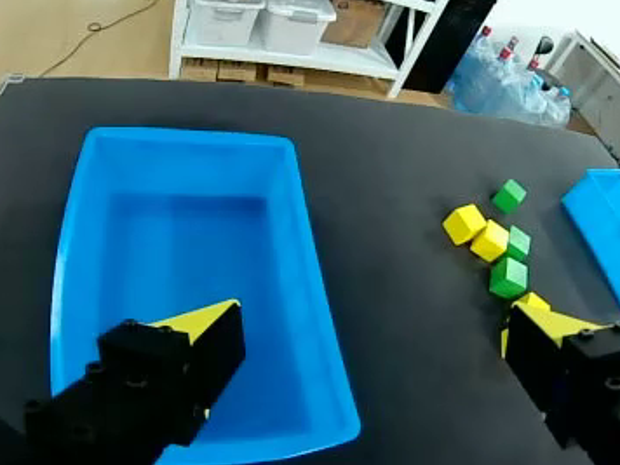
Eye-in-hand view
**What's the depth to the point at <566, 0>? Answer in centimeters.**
178

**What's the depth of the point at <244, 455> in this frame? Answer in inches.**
6

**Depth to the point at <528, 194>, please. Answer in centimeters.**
47

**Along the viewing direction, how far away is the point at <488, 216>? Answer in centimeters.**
41

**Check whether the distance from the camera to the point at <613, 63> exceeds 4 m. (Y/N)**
N

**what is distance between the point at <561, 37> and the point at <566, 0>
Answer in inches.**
13

